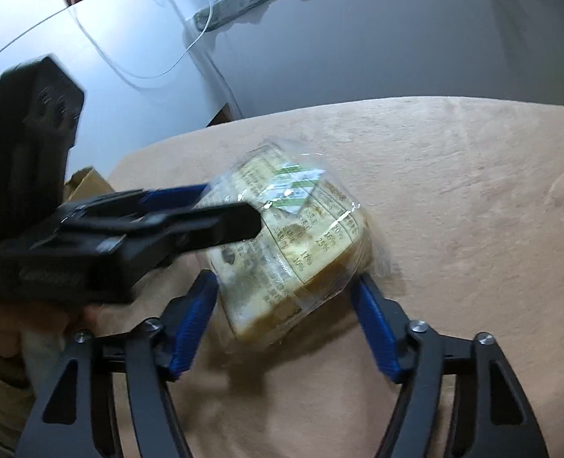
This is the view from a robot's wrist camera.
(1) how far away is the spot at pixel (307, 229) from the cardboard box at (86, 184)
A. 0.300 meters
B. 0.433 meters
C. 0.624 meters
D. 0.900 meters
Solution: A.
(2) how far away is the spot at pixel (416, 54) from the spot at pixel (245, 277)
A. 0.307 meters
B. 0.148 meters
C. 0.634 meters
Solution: C.
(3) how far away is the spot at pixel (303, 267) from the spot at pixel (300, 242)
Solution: 0.011 meters
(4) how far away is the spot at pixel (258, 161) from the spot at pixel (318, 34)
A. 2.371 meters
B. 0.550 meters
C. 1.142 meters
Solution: B.
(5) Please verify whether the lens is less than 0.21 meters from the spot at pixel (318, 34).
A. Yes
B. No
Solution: B.
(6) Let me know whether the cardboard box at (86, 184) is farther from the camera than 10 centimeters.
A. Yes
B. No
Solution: A.
